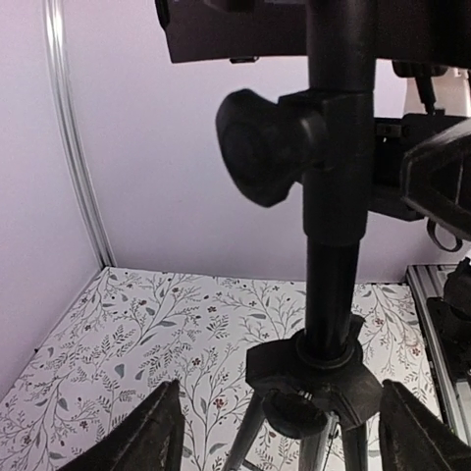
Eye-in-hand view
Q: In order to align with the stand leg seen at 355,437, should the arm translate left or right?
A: Right
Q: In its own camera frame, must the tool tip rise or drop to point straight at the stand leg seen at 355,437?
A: Down
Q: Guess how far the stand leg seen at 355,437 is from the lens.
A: ~14.2 cm
